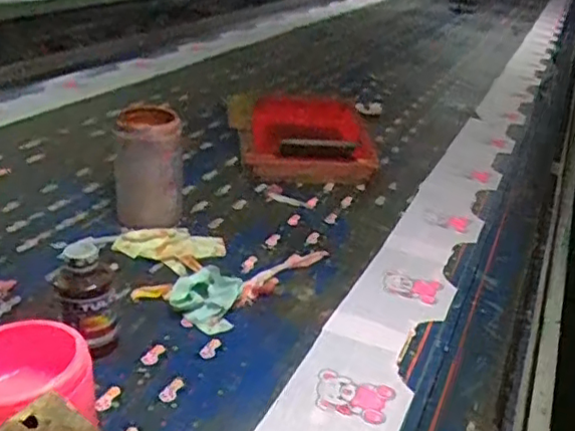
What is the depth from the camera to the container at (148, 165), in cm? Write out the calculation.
Edges: (146, 103), (146, 228)
Actual size across the line of sight ≈ 19.3 cm
Apparent size = 228 − 103 = 125 px
Focal length ≈ 630 px
Distance from the camera = focal length × actual size / apparent size = 630 × 19.3 / 125 = 97.3 cm
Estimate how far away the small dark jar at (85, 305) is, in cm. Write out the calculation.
Edges: (72, 242), (105, 355)
Actual size across the line of sight ≈ 13.0 cm
Apparent size = √((105 − 72)² + (355 − 242)²) = 118 px
Distance from the camera = focal length × actual size / apparent size = 630 × 13.0 / 118 = 69.4 cm
